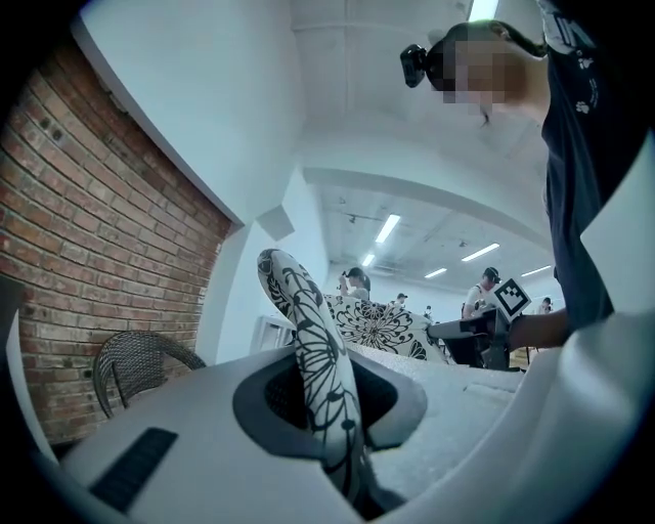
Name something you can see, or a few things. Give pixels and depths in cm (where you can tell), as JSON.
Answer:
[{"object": "chair", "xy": [138, 367]}, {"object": "cushion", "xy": [316, 367], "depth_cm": 6.6}]

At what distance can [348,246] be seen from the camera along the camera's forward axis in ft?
16.444

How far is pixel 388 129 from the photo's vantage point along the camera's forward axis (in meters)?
1.430

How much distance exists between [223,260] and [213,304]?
0.311 m

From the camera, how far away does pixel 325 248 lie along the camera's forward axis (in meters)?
4.906

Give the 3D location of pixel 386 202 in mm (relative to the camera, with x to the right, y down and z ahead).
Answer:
(1198, -1271, 2917)

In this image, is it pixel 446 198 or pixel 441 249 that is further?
pixel 441 249

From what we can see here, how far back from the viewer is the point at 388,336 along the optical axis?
262 mm

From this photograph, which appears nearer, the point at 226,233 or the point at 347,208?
the point at 226,233

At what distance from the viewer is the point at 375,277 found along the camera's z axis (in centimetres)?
566.2

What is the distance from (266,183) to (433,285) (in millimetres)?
6487

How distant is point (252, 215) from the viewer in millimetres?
1050

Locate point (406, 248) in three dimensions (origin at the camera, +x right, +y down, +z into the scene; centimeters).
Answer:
(233.5, -47.6, 425.5)

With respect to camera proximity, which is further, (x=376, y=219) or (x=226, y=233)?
(x=376, y=219)

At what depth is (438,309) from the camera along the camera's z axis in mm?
5043

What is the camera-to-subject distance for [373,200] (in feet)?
9.721

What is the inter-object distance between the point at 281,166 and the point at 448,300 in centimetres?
687.9

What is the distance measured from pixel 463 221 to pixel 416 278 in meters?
3.257
